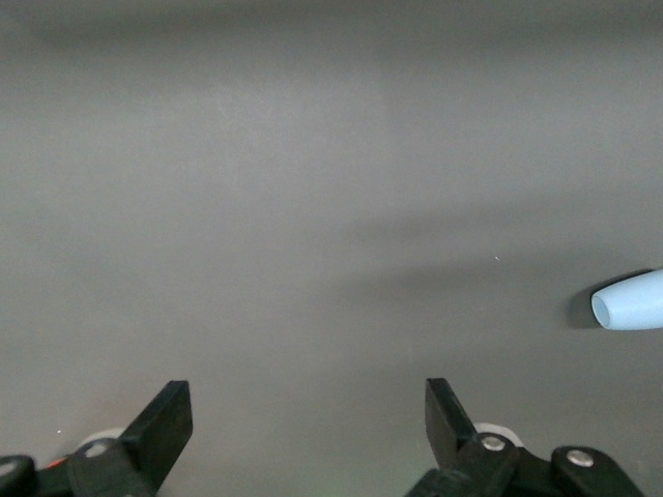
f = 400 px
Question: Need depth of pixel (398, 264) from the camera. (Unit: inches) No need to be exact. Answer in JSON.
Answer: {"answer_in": 22}

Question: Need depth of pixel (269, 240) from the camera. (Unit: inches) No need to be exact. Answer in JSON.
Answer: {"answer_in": 22}

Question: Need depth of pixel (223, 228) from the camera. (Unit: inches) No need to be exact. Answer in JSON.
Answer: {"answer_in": 22}

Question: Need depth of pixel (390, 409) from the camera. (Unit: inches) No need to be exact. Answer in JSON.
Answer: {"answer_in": 25}

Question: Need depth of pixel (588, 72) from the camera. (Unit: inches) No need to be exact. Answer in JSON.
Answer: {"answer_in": 20}

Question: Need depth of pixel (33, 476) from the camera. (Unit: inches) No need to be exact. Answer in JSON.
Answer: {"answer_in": 4}

